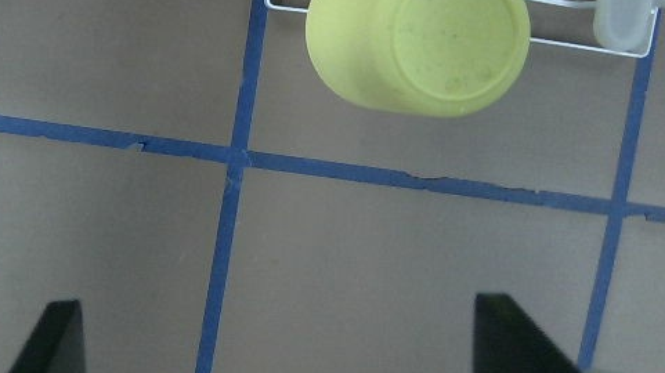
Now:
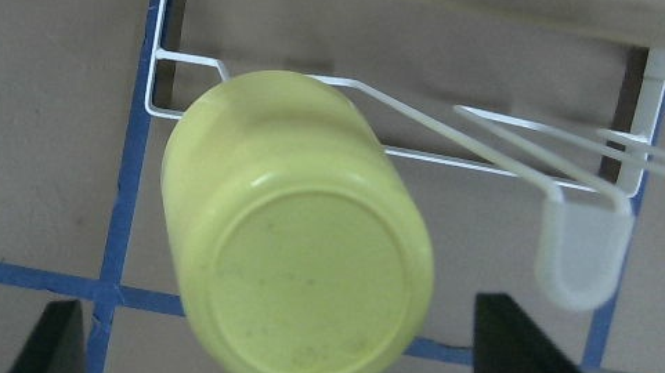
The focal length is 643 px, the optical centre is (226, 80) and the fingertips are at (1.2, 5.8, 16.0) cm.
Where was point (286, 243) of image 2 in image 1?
[439, 10]
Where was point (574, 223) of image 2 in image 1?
out of view
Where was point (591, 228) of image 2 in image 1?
out of view
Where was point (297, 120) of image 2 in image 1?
out of view
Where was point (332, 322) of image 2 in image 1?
[469, 61]
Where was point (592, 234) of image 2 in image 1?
[629, 1]
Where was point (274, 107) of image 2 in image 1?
out of view
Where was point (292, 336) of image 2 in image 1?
[444, 71]
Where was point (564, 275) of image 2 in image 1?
[612, 27]
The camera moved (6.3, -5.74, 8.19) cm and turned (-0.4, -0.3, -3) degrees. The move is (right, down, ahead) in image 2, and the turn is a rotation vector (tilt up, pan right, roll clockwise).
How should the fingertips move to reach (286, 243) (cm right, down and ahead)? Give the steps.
In image 1: (439, 10)
Lens distortion: small
With the camera's turn undone = (439, 10) rotated by (0.4, 0.3, 3) degrees = (446, 17)
Shift in y = 17 − 243 = -226 px
Pixels from centre = 17 − 80 = -63 px
Depth = (focal length × move down − pixels from centre × move ahead) / shift = (643 × (-5.74) − (-63) × 8.19) / (-226) = (-3690.82 − (-515.97)) / (-226) = -3174.85 / (-226) = 14.0 cm
Right of the camera = (x − centre x) × depth / focal length = (286 − 226) × 14.0 / 643 = 1.3 cm
Down from the camera = (y − centre y) × depth / focal length = (243 − 80) × 14.0 / 643 = 3.5 cm
Offset = (right, down, depth) − fingertips = (1.3, 3.5, 14.0) − (1.2, 5.8, 16.0) = (0.1, -2.3, -2.0) cm
Between the fingers? no
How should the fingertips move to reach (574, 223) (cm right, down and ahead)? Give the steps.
In image 1: out of view, so can't triangulate
Estimated depth ≈ 14.3 cm
Right of the camera = (x − centre x) × depth / focal length = (574 − 226) × 14.3 / 643 = 7.7 cm
Down from the camera = (y − centre y) × depth / focal length = (223 − 80) × 14.3 / 643 = 3.2 cm
Offset = (right, down, depth) − fingertips = (7.7, 3.2, 14.3) − (1.2, 5.8, 16.0) = (6.5, -2.6, -1.7) cm
Between the fingers? no
